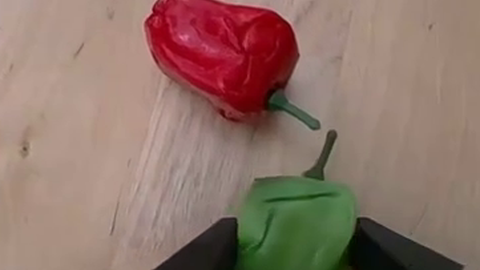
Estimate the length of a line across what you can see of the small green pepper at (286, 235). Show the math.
Actual span ≈ 2.4 cm
Opposite edges: (239, 233), (350, 239)
Span in pixels = √((350 − 239)² + (239 − 233)²) = 111 px
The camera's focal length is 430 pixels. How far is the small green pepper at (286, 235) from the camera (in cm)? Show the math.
Depth = focal length × actual span / span in pixels = 430 × 2.4 / 111 = 9.3 cm
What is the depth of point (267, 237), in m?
0.090
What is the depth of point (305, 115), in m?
0.108
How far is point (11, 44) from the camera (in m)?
0.115
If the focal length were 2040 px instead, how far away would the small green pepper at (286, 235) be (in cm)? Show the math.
Depth = focal length × actual span / span in pixels = 2040 × 2.4 / 111 = 44.1 cm
